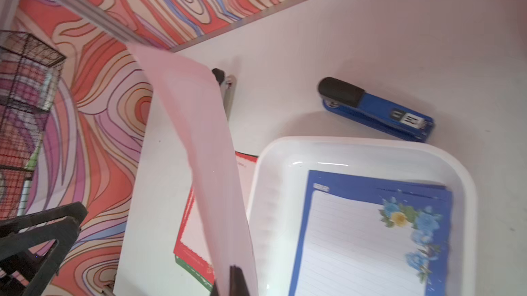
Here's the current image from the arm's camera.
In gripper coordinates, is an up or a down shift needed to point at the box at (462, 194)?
Down.
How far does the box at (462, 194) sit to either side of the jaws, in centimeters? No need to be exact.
Right 23 centimeters.
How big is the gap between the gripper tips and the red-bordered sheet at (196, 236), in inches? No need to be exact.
Approx. 18 inches.
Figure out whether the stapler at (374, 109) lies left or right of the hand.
Right.
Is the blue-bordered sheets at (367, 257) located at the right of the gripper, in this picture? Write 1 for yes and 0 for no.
1
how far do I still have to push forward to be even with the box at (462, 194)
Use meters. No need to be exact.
Approx. 0.13 meters.
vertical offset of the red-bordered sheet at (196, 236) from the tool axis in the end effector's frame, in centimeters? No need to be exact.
Down 30 centimeters.
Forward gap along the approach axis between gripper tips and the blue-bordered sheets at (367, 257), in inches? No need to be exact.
Approx. 6 inches.
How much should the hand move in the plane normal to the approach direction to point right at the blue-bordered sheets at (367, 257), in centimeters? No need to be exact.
Right 18 centimeters and down 18 centimeters.
